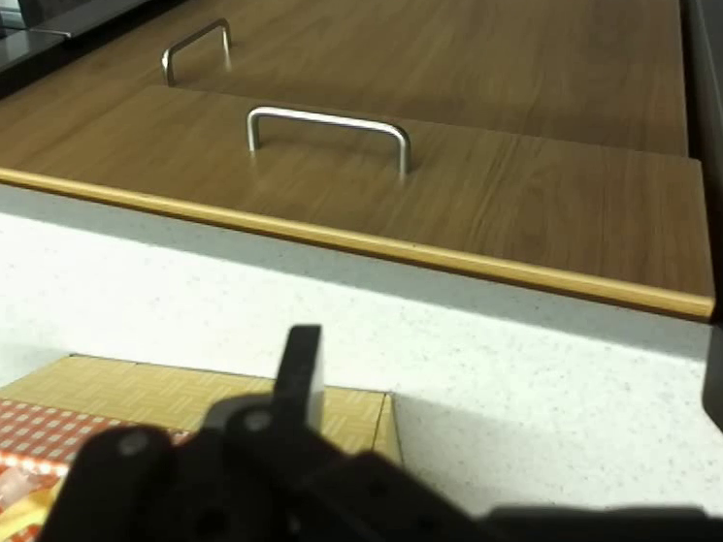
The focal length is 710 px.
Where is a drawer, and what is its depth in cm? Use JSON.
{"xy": [526, 209], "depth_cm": 41.1}
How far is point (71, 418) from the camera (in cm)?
38.2
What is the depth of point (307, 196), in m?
0.426
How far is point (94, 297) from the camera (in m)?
0.419
